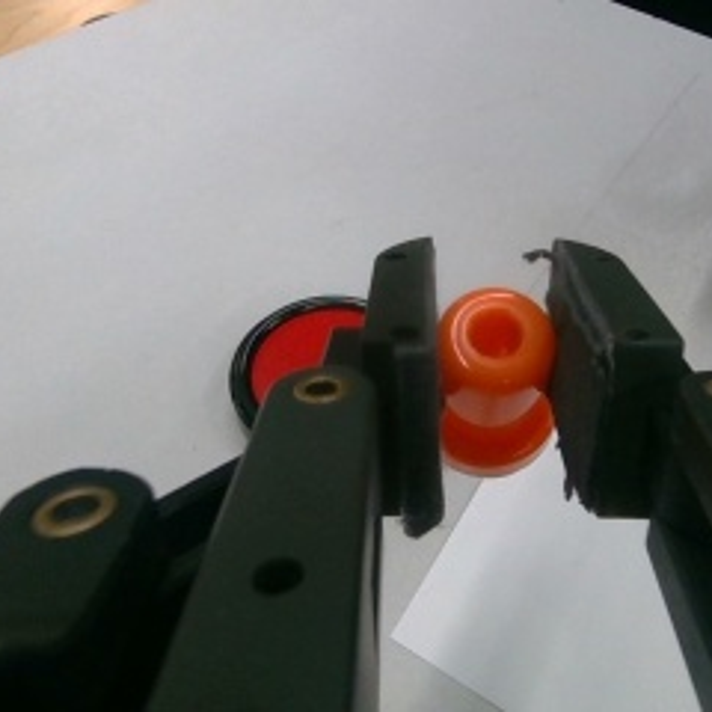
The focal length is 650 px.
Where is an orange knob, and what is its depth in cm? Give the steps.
Pixel: (493, 324)
Endpoints: (496, 289), (496, 476)
Span in the image = 476 - 289 = 187 px
Real span: about 3.2 cm
Distance from the camera = focal length * real span / span in the image = 650 * 3.2 / 187 = 11.1 cm
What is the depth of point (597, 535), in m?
0.206
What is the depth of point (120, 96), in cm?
31.7
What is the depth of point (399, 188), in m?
0.302
